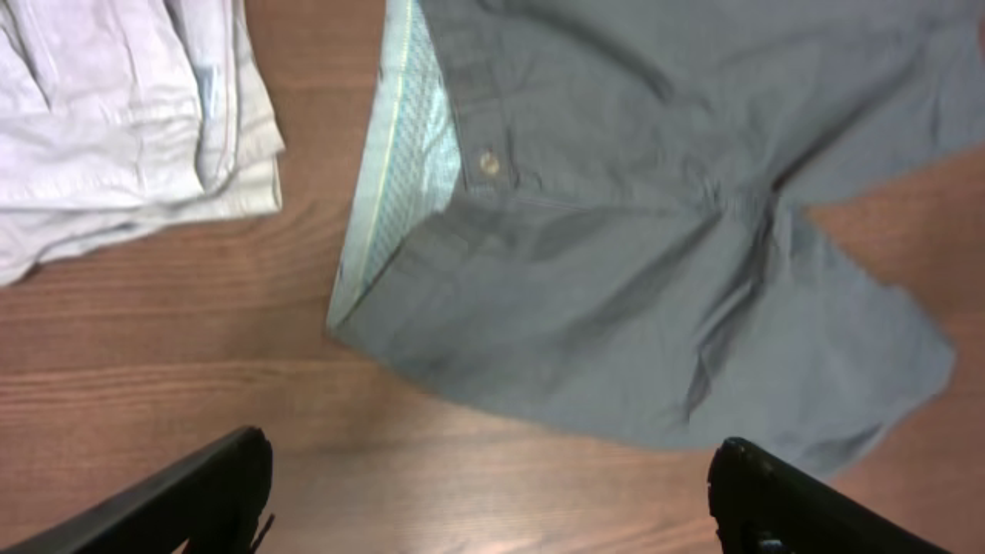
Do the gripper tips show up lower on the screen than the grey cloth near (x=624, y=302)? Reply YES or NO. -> YES.
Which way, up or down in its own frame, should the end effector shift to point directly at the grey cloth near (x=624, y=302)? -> Move down.
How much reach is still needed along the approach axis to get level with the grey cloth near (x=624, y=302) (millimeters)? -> About 298 millimeters, forward only.
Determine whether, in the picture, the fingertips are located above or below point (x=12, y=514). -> The fingertips appear above point (x=12, y=514) in the picture.
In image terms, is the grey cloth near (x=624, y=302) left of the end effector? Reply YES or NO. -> NO
